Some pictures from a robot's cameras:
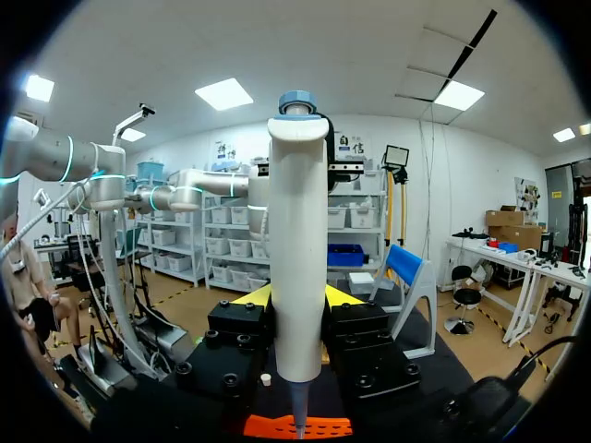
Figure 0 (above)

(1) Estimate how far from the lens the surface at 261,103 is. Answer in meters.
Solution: ~2.38 m
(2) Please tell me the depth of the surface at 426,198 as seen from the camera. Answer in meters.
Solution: ~2.42 m
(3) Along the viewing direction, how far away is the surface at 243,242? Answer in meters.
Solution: ~2.37 m
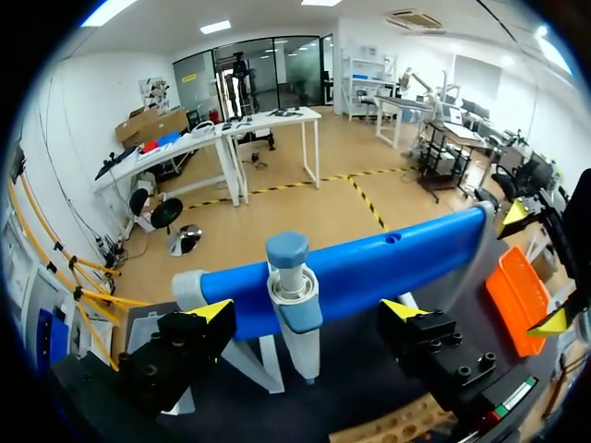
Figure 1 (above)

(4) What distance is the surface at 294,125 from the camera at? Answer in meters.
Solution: ~3.46 m
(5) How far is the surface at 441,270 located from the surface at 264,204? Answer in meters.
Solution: ~1.76 m
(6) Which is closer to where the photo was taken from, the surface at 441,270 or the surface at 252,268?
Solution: The surface at 252,268
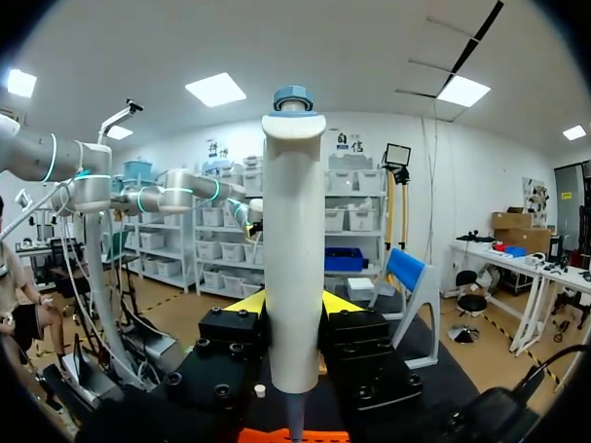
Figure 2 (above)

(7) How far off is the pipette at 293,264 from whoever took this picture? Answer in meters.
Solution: ~0.09 m
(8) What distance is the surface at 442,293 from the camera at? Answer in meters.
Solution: ~2.28 m
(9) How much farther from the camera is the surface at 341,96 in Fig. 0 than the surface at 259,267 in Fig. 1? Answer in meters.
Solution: 2.04 m
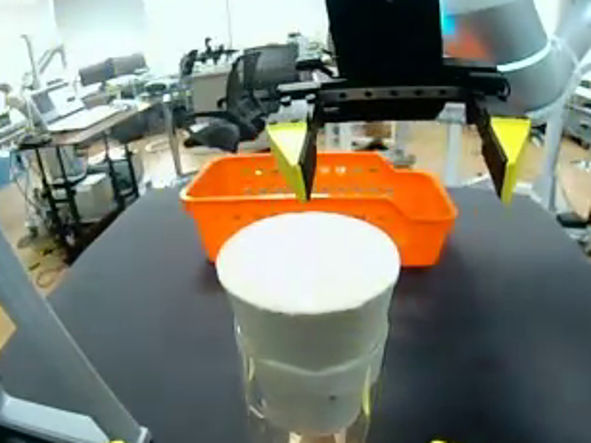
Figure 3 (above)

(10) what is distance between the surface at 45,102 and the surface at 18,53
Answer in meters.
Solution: ~3.99 m
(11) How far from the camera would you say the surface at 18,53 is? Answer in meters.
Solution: ~4.36 m
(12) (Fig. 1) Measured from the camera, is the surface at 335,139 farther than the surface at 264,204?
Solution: Yes
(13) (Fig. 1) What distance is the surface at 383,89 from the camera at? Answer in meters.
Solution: ~3.35 m
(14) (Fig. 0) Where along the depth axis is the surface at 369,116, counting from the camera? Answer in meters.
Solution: ~2.56 m
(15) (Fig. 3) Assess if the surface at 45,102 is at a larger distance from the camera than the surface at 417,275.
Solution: Yes
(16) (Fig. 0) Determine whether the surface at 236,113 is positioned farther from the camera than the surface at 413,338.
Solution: Yes
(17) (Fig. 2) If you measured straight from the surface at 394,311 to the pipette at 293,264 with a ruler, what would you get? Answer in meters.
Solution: ~0.79 m
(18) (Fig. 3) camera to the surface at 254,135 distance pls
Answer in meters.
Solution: ~2.31 m
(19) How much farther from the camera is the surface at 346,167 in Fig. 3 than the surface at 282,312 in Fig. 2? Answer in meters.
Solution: 0.45 m
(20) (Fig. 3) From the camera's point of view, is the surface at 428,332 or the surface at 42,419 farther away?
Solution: The surface at 428,332
